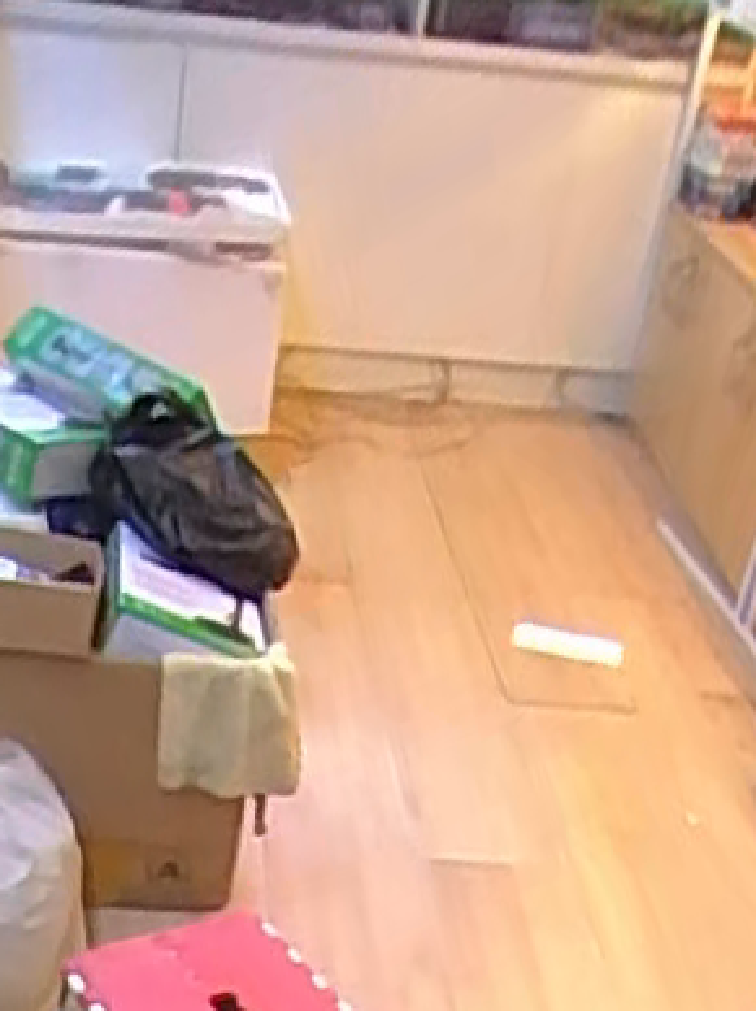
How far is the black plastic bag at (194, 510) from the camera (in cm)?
186.9
